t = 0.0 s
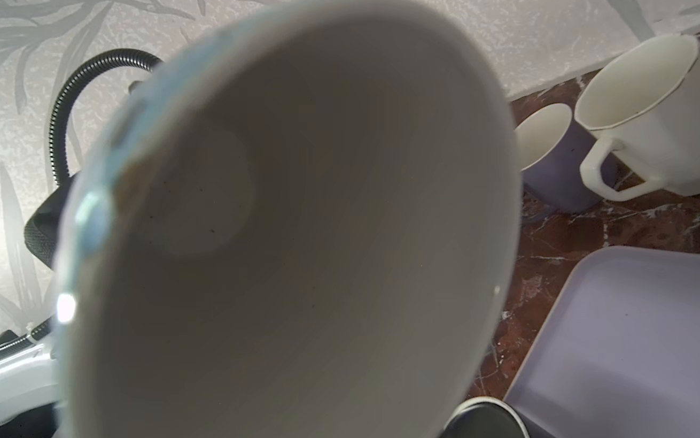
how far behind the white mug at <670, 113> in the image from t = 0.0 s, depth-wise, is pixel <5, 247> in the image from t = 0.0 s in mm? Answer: 345 millimeters
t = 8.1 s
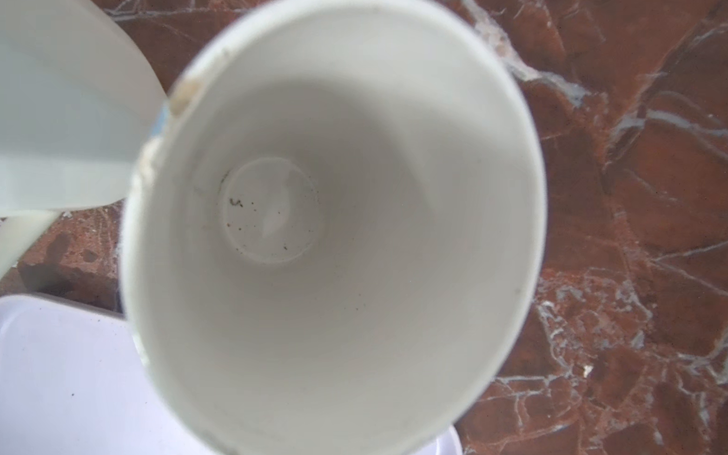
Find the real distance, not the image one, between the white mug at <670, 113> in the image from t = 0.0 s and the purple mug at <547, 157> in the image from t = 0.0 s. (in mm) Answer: 114 millimeters
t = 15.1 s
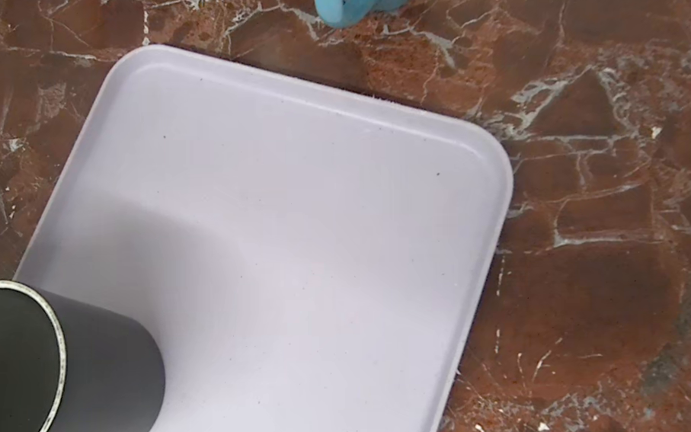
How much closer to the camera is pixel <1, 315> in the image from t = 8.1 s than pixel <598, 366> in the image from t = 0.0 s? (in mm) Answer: 175 millimeters
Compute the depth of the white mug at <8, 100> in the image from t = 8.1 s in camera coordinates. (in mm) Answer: 60 millimeters
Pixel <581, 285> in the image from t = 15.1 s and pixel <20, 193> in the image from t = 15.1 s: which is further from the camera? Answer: pixel <20, 193> in the image from t = 15.1 s
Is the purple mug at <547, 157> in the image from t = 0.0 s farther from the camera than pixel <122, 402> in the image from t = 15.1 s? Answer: yes
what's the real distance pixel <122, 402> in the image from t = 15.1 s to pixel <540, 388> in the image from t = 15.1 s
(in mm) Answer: 210 millimeters
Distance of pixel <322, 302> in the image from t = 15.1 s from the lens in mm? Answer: 291 millimeters
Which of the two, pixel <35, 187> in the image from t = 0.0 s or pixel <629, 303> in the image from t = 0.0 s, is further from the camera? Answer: pixel <35, 187> in the image from t = 0.0 s
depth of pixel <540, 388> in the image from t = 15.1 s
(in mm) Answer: 271 millimeters
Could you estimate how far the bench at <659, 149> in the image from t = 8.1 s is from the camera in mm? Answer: 181 millimeters
